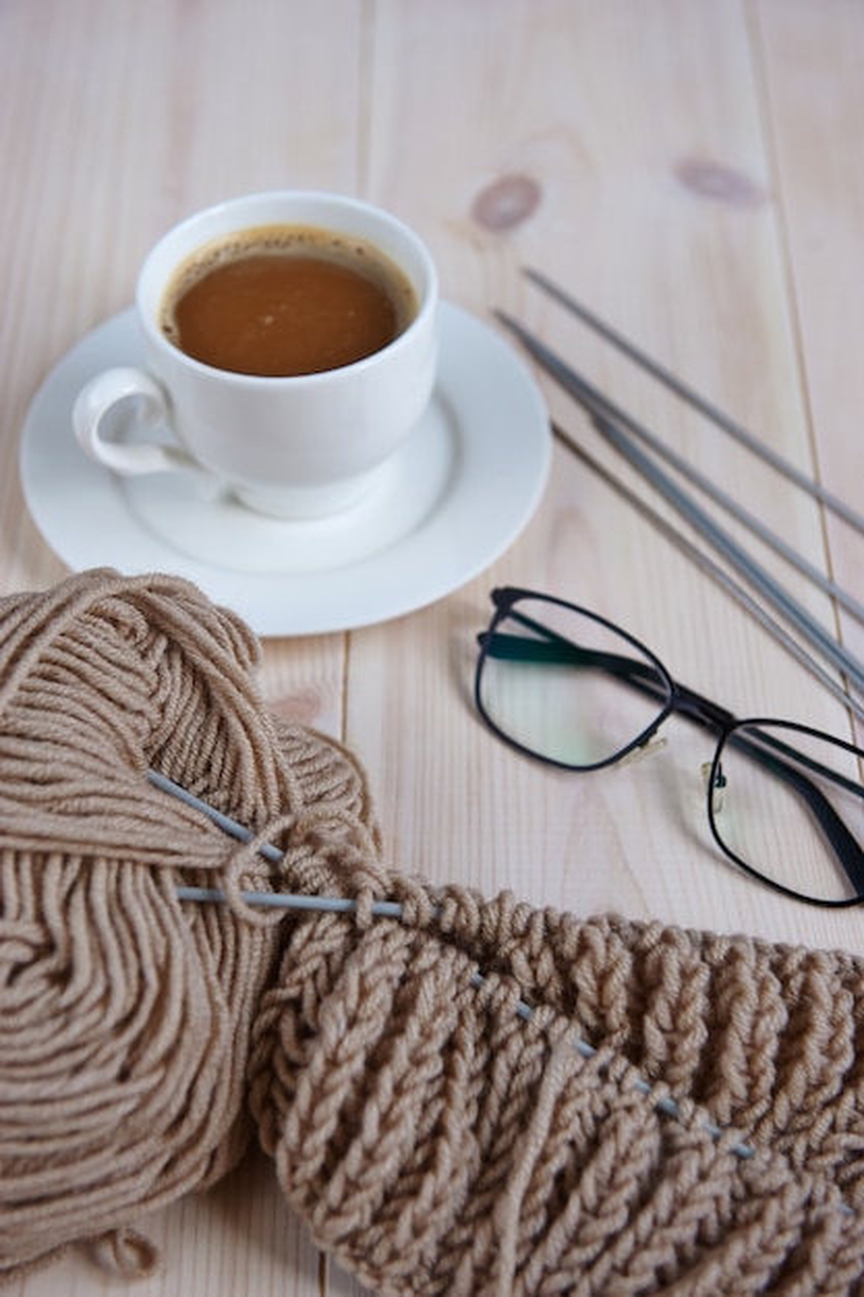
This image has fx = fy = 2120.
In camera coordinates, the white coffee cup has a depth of 559 millimeters.
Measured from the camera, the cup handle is 592 millimeters away.
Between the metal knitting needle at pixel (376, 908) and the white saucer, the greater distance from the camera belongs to the white saucer.
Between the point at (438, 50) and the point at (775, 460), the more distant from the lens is the point at (438, 50).
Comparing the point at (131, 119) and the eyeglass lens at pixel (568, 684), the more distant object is the point at (131, 119).
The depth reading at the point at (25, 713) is 485 millimeters.
